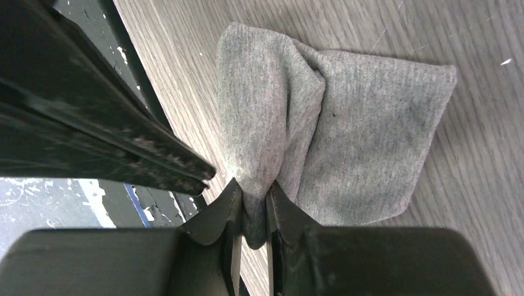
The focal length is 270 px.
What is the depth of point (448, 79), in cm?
10.3
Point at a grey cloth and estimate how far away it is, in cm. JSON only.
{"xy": [330, 113], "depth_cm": 12.8}
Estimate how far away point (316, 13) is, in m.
0.12
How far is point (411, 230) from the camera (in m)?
0.03
